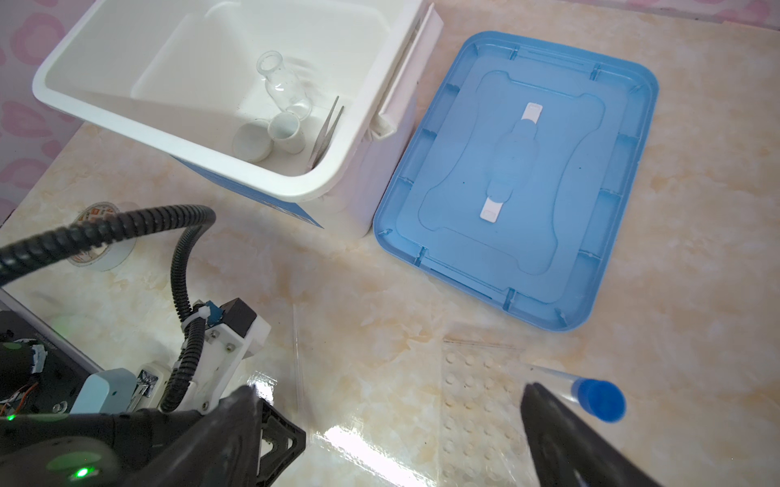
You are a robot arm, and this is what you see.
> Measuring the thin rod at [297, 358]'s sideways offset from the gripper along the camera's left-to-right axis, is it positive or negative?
negative
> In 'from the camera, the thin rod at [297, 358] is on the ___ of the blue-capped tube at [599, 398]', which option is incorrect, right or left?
right
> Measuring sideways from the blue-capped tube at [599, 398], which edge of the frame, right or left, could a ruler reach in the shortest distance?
right
